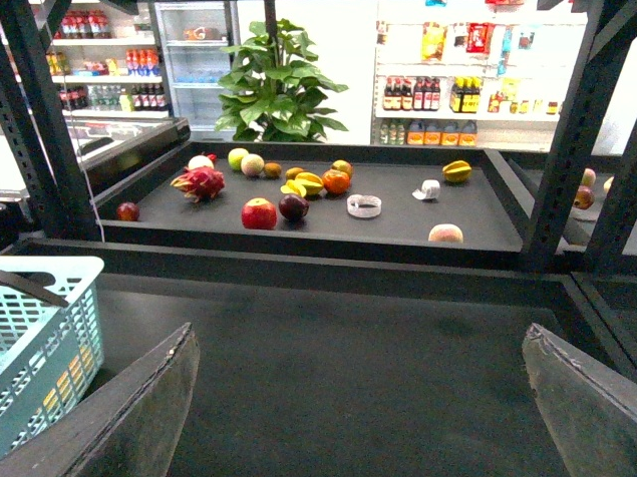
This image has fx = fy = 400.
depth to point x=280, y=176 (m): 1.41
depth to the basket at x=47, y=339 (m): 0.47
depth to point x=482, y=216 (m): 1.09
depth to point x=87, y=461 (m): 0.06
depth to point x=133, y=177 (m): 1.29
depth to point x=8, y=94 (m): 0.77
